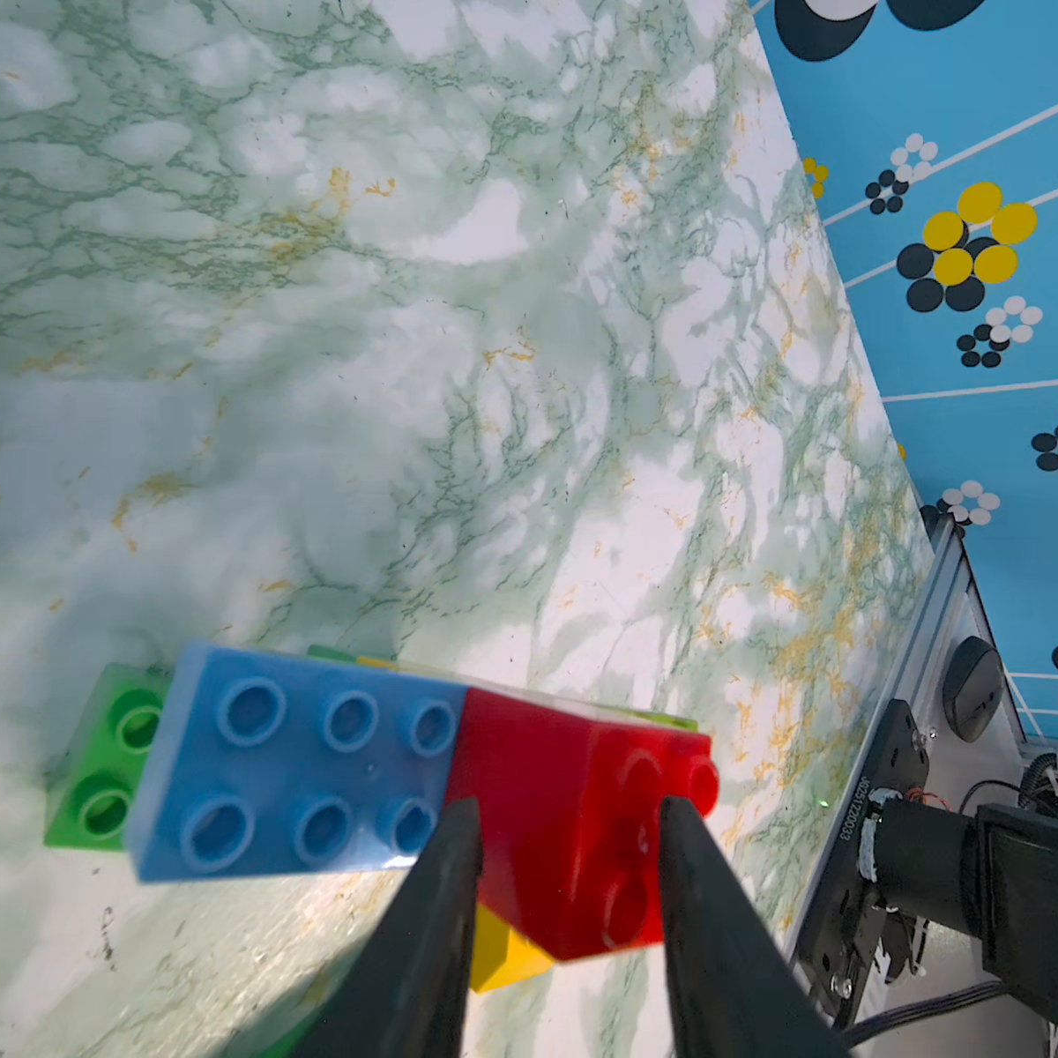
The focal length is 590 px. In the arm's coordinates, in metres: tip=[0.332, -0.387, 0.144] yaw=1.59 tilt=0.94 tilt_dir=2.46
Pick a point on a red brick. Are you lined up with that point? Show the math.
Red brick: at (562, 824)
Spot straight below the gripper: (556, 832)
Offset right in the image ~ -0.004 m
Offset up in the image ~ 0.003 m
Image right, in the arm's axes = (cos(yaw), sin(yaw)) = (cos(1.59), sin(1.59)) = (-0.019, 1.000)
Image up, in the arm's axes = (-sin(yaw), cos(yaw)) = (-1.000, -0.019)
Move = offset right * image right + offset up * image up = -0.004 * (-0.019, 1.000) + 0.003 * (-1.000, -0.019) = (-0.003, -0.004) m
Target = tip + move = (0.332, -0.387) + (-0.003, -0.004) = (0.329, -0.391) m
Length of the move = sqrt((-0.003)**2 + (-0.004)**2) = 0.005 m
Lined up (within 0.02 m)? 0.005 < 0.02, so yes
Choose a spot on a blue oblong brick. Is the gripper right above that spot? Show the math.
Blue oblong brick: at (297, 769)
Spot straight below the gripper: (556, 832)
Offset right in the image ~ -0.034 m
Offset up in the image ~ 0.010 m
Image right, in the arm's axes = (cos(yaw), sin(yaw)) = (cos(1.59), sin(1.59)) = (-0.019, 1.000)
Image up, in the arm's axes = (-sin(yaw), cos(yaw)) = (-1.000, -0.019)
Move = offset right * image right + offset up * image up = -0.034 * (-0.019, 1.000) + 0.010 * (-1.000, -0.019) = (-0.009, -0.034) m
Target = tip + move = (0.332, -0.387) + (-0.009, -0.034) = (0.323, -0.421) m
Length of the move = sqrt((-0.009)**2 + (-0.034)**2) = 0.035 m
Lined up (within 0.02 m)? 0.035 >= 0.02, so no
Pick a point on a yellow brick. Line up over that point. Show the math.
Yellow brick: at (499, 954)
Spot straight below the gripper: (556, 832)
Offset right in the image ~ 0.063 m, ignoring height (the point only appears left of the landing spot because of the viewpoint)
Offset up in the image ~ -0.072 m
Image right, in the arm's axes = (cos(yaw), sin(yaw)) = (cos(1.59), sin(1.59)) = (-0.019, 1.000)
Image up, in the arm's axes = (-sin(yaw), cos(yaw)) = (-1.000, -0.019)
Move = offset right * image right + offset up * image up = 0.063 * (-0.019, 1.000) + (-0.072) * (-1.000, -0.019) = (0.071, 0.064) m
Target = tip + move = (0.332, -0.387) + (0.071, 0.064) = (0.403, -0.323) m
Length of the move = sqrt(0.071**2 + 0.064**2) = 0.096 m
Already lined up (within 0.02 m)? 0.096 >= 0.02, so no
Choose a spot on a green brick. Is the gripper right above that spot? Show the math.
Green brick: at (104, 761)
Spot straight below the gripper: (556, 832)
Offset right in the image ~ -0.053 m
Offset up in the image ~ 0.003 m
Image right, in the arm's axes = (cos(yaw), sin(yaw)) = (cos(1.59), sin(1.59)) = (-0.019, 1.000)
Image up, in the arm's axes = (-sin(yaw), cos(yaw)) = (-1.000, -0.019)
Move = offset right * image right + offset up * image up = -0.053 * (-0.019, 1.000) + 0.003 * (-1.000, -0.019) = (-0.002, -0.053) m
Target = tip + move = (0.332, -0.387) + (-0.002, -0.053) = (0.330, -0.440) m
Length of the move = sqrt((-0.002)**2 + (-0.053)**2) = 0.053 m
Lined up (within 0.02 m)? 0.053 >= 0.02, so no
